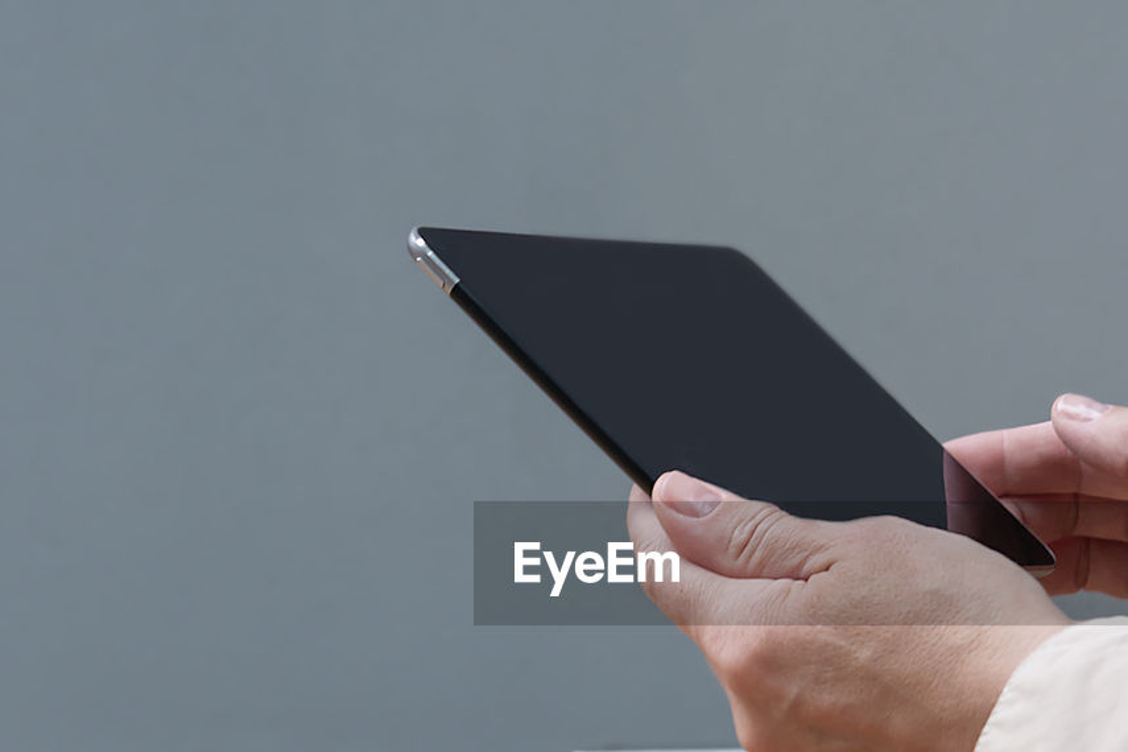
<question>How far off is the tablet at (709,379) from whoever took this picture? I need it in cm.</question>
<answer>The camera is 74.0 cm from the tablet at (709,379).</answer>
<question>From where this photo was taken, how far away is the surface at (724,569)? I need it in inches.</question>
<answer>Maybe 26.3 in.</answer>
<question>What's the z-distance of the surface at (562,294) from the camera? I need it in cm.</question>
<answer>The surface at (562,294) sits about 72.7 cm away.</answer>
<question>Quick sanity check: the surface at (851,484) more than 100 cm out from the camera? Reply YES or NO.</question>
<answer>NO.</answer>
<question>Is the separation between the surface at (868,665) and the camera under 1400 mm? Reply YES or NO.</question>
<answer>YES.</answer>
